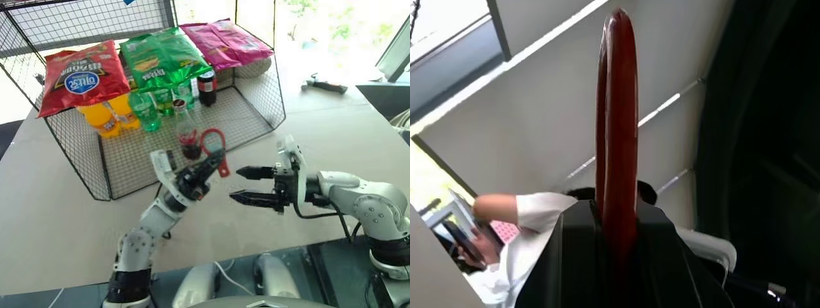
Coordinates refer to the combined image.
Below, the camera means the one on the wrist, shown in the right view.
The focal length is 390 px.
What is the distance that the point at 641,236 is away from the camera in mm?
76

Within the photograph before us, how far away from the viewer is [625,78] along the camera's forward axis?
0.257 feet

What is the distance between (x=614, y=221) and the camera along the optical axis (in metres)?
0.08

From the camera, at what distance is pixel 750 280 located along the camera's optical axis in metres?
0.20

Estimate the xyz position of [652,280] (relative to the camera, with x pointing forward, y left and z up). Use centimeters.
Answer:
(6.6, -0.6, -2.2)

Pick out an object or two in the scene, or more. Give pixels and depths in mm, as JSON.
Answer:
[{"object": "opener", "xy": [617, 145], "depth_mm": 77}]

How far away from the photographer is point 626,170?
3.01 inches

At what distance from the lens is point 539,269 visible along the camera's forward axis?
0.07m

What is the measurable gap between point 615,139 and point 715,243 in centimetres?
14.4

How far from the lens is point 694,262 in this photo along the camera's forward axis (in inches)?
2.89

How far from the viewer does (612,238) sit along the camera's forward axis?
0.08m

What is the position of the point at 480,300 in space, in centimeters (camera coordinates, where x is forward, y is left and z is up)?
(58.6, 21.6, -23.6)
